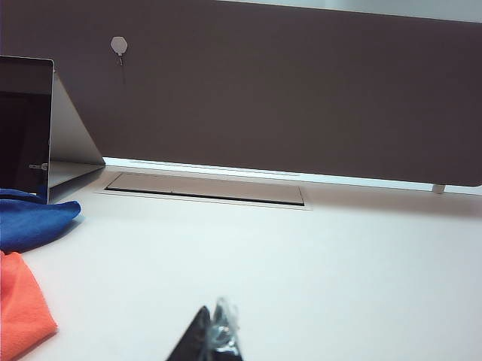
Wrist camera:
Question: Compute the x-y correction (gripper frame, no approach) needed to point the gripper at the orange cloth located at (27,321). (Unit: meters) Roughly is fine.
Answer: Move 0.19 meters to the left and 0.19 meters down.

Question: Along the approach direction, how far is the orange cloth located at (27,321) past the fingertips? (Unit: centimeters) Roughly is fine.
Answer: Something like 13 centimeters.

